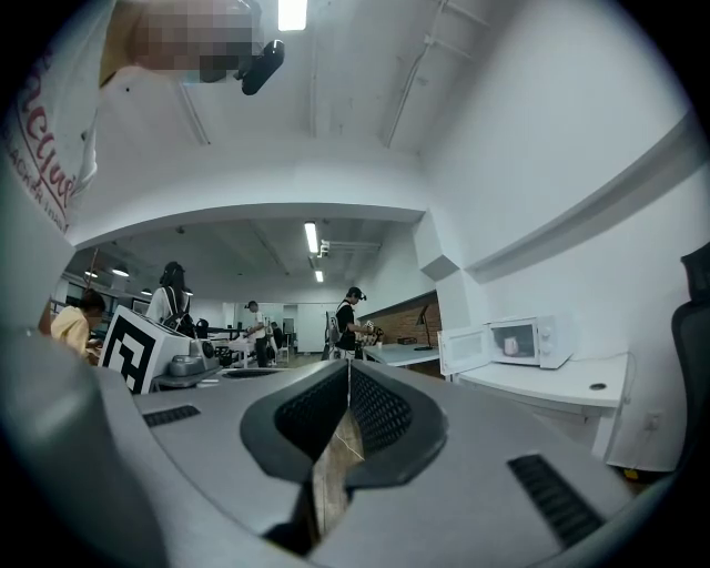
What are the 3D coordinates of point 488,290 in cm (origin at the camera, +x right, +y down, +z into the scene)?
(116.1, 9.8, 121.9)

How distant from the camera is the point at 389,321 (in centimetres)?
370.4

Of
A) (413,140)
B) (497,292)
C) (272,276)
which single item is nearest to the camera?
(497,292)

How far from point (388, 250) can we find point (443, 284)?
1.912m

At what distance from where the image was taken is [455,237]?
1.420m

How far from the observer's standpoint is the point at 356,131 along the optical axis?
1794mm

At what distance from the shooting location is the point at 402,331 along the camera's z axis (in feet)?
10.027

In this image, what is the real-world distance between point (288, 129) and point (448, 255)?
2466mm

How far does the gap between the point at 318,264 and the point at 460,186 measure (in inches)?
173.81

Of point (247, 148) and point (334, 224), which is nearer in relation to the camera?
point (247, 148)

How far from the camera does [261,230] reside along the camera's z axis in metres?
3.797

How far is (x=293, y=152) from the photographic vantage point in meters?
1.593

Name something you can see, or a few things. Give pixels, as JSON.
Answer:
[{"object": "microwave", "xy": [524, 342]}]

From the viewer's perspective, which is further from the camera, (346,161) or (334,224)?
(334,224)

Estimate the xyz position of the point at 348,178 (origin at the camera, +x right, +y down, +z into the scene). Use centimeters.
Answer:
(-5.3, -104.3, 158.4)

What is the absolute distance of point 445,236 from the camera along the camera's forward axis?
1.426 meters

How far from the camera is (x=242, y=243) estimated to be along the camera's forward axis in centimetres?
428.6

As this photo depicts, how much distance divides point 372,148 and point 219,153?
6.388 feet
